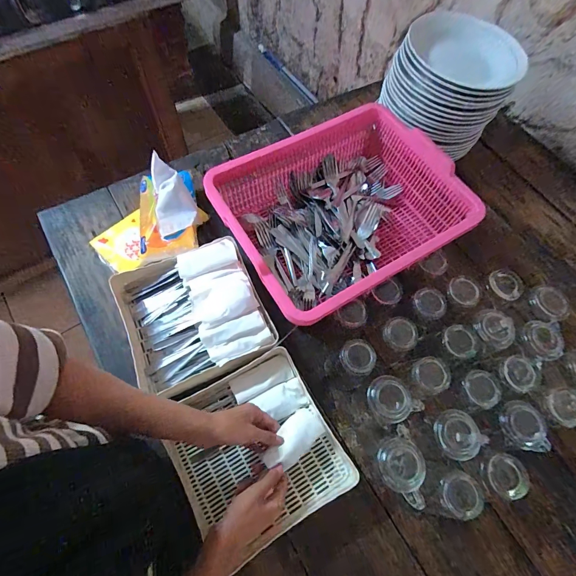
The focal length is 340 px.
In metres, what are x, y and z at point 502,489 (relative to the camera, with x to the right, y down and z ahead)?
(0.273, 0.257, 0.432)

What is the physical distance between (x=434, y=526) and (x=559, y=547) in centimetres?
18.4

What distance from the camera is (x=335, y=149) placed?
2.239ft

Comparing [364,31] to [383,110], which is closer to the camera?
[383,110]

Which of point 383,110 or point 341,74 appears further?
point 341,74

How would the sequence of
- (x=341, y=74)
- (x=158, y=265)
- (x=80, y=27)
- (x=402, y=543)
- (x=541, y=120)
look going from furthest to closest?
(x=341, y=74), (x=541, y=120), (x=80, y=27), (x=158, y=265), (x=402, y=543)

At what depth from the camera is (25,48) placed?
2.308 feet

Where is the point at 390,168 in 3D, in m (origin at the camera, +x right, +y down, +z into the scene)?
(0.206, -0.239, 0.676)

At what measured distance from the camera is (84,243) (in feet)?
2.019

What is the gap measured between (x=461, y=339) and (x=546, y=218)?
0.447 meters

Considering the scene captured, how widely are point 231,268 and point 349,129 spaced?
360 millimetres

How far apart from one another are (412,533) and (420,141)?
0.640 meters

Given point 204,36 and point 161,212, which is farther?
point 204,36

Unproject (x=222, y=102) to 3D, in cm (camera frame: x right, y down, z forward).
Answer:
(-36.5, -102.3, 187.2)

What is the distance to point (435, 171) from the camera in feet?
2.017

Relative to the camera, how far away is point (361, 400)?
54.6 centimetres

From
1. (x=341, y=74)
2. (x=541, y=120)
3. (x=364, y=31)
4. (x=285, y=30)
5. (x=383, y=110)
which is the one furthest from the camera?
(x=285, y=30)

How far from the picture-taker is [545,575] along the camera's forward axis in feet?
1.503

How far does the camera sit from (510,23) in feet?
2.605

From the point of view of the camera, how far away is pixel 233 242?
1.907ft

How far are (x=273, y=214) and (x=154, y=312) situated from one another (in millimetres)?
272

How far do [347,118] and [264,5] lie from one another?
1317 mm

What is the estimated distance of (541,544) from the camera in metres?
0.477
